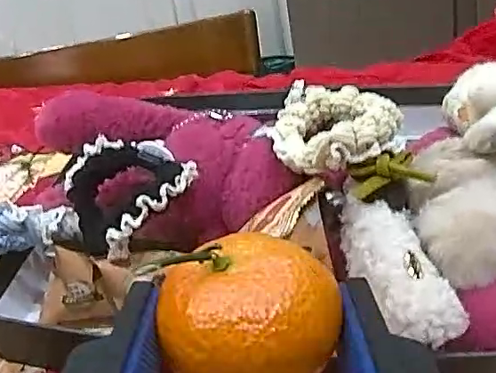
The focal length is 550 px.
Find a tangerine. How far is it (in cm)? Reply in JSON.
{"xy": [252, 317], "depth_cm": 9.9}
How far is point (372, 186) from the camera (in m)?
0.23
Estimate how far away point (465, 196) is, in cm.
21.2
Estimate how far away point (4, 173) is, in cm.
42.0
